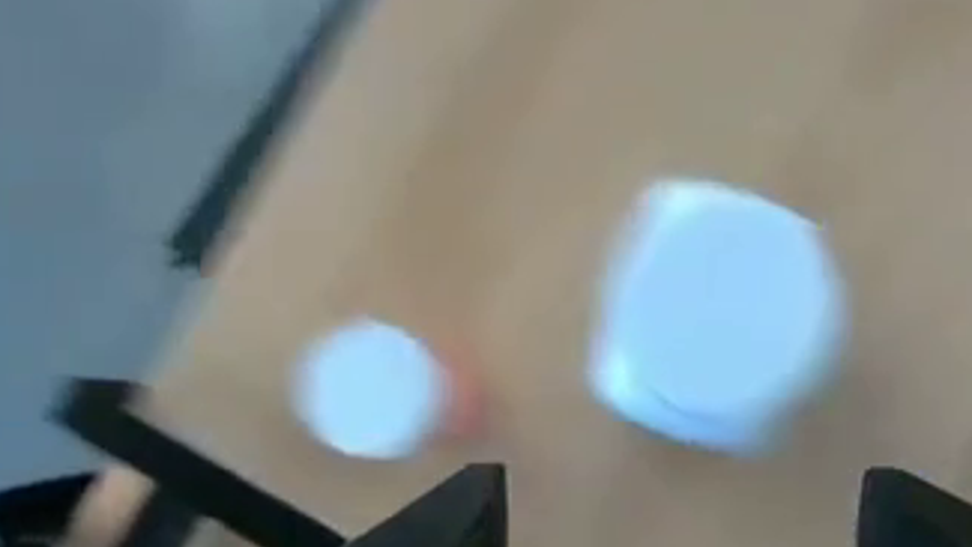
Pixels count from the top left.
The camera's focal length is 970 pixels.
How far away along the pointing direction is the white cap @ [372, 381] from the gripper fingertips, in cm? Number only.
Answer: 7.7
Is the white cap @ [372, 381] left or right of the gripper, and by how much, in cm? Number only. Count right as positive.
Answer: -5.7
